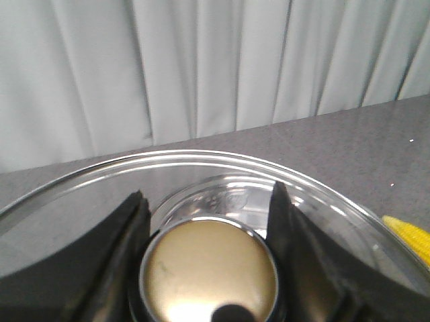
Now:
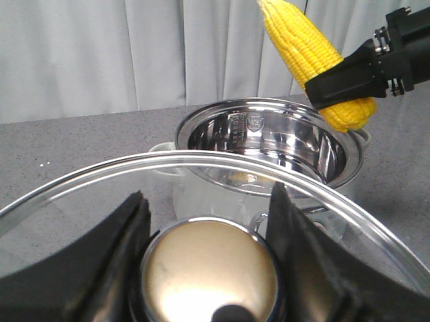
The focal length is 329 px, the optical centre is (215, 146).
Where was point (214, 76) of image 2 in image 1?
[184, 111]
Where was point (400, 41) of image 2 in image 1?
out of view
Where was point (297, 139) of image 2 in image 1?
hidden
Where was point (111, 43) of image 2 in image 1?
[52, 86]
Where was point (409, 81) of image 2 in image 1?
moved
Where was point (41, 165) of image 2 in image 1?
out of view
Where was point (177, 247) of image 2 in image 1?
moved
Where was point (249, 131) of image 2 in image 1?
[227, 208]
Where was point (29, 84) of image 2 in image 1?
out of view
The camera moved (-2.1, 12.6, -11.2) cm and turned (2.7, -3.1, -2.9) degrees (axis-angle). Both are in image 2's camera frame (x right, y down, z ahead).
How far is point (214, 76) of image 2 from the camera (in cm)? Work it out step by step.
Same point in image 1: (184, 111)
Lens distortion: small
Without the rotation = (184, 111) rotated by (-2.7, 3.1, 2.9) degrees = (203, 126)
Disparity in y = 126 - 76 = 50 px
Pixels from centre = 126 - 146 = -20 px
Depth = (focal length * move down - pixels from centre * move ahead) / disparity = (329 * 12.6 - (-20) * (-11.2)) / 50 = (4145.4 - 224) / 50 = 3921.4 / 50 = 78.4 cm
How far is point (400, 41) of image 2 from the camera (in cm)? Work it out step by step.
Same point in image 1: out of view, so can't triangulate
Depth ~ 27.7 cm
